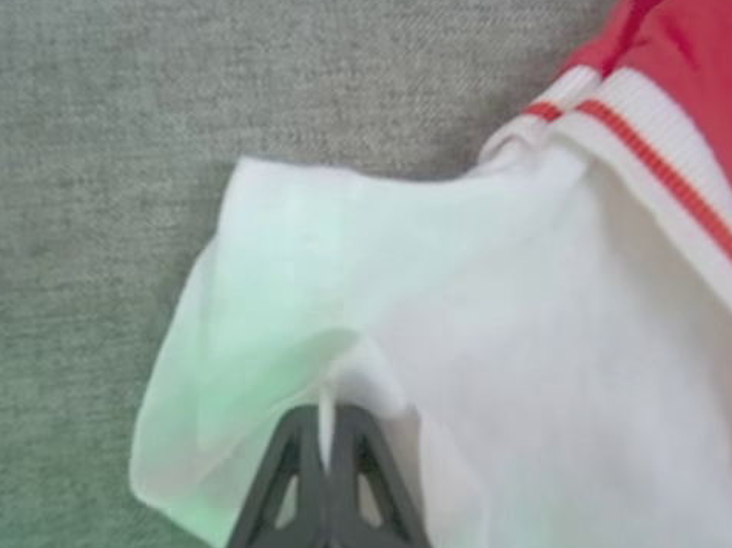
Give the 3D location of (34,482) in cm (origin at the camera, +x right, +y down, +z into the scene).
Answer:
(-4.7, 3.0, 10.5)

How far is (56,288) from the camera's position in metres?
0.109

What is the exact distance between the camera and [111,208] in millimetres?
112

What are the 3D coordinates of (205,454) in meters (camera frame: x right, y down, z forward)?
(-0.023, 0.026, 0.107)

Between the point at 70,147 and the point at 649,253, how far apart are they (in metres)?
0.090

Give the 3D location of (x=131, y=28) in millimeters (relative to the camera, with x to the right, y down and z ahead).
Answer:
(-36, -38, 116)

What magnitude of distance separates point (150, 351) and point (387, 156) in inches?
1.86

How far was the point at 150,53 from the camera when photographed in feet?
0.382

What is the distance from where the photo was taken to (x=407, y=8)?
12.4cm

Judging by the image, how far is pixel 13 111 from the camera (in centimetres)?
11.1

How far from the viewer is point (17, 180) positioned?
0.110 metres

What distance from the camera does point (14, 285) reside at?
0.353 feet

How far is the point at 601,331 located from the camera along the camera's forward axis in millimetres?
119

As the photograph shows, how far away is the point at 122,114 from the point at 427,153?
0.048 metres

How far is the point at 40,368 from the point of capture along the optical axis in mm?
107
